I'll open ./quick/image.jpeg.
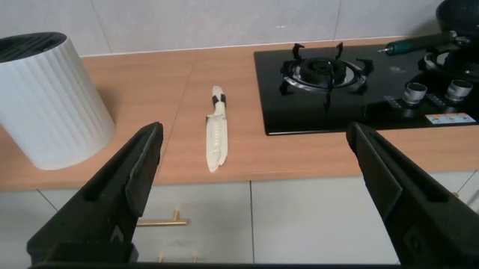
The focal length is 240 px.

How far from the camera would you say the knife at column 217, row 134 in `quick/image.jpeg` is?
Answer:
Close to 17.3 in.
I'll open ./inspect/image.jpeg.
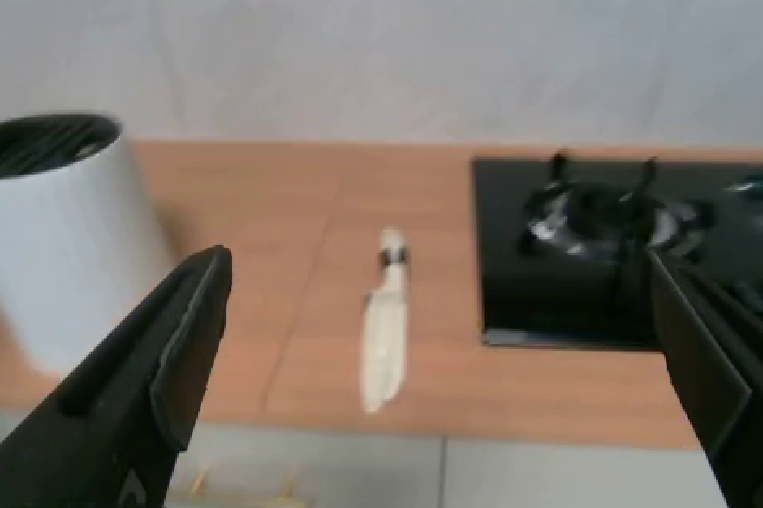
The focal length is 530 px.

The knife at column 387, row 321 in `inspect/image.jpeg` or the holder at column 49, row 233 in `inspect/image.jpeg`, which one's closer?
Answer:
Looks like the holder.
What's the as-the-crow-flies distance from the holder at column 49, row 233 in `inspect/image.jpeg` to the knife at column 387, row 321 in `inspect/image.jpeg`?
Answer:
approx 11.2 in
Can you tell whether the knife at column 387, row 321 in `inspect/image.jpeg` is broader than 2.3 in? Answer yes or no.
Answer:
no
